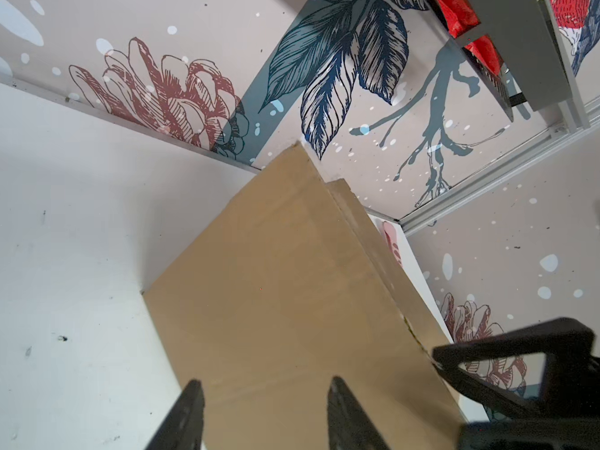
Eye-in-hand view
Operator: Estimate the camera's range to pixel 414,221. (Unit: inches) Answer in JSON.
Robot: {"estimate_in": 37.0}
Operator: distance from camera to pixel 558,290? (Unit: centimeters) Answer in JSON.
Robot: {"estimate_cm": 71.1}
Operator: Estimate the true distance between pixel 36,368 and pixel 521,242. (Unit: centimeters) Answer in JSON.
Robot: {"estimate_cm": 90.3}
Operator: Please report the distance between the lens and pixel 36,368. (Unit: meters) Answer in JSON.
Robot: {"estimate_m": 0.214}
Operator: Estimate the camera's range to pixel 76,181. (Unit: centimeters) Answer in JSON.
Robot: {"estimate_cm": 30.2}
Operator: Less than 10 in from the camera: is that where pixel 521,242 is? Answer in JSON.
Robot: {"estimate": false}
